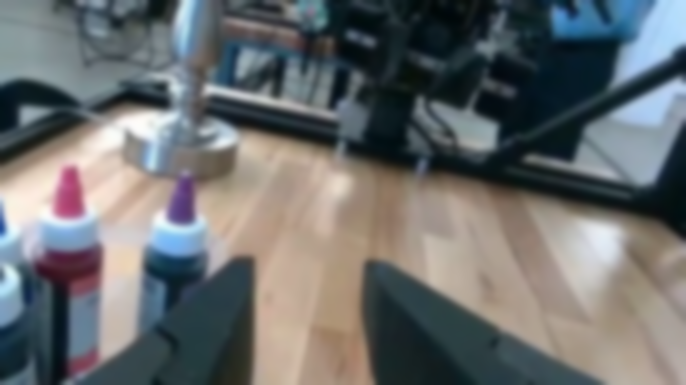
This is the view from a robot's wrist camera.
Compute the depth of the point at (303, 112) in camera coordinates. Approximately 841 mm
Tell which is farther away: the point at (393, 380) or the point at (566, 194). The point at (566, 194)
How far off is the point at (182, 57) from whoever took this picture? Approximately 558 mm
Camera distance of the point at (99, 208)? Approximately 470 mm
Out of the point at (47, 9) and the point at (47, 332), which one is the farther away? The point at (47, 9)
